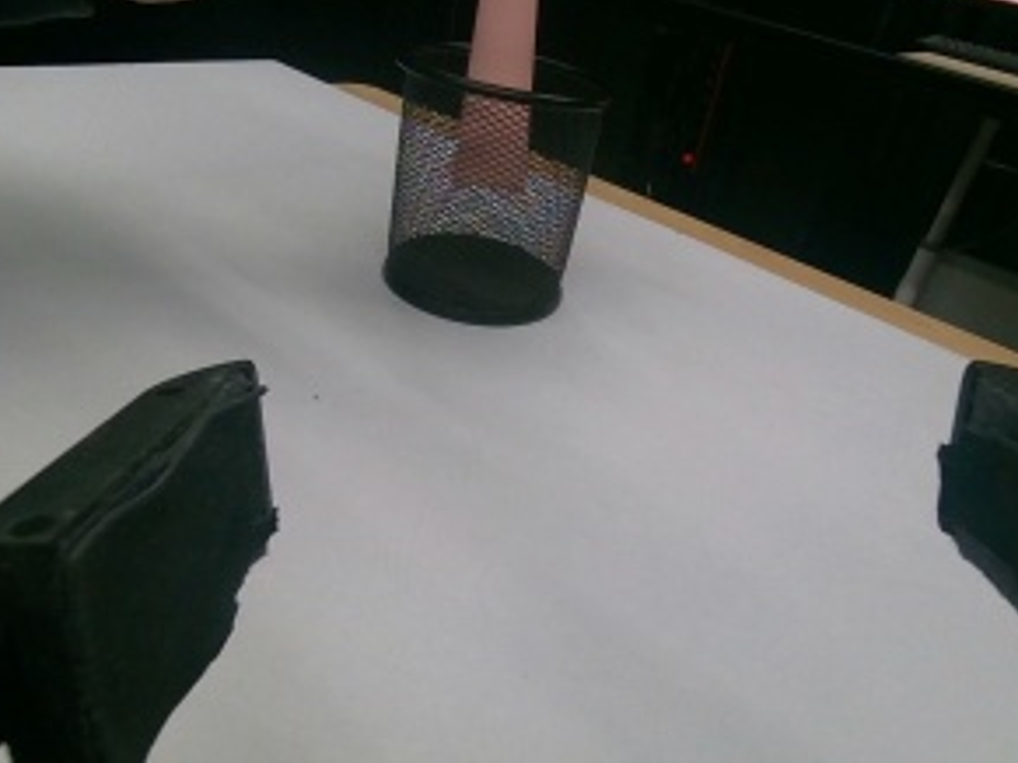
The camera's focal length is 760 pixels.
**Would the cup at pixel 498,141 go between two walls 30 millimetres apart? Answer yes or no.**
No

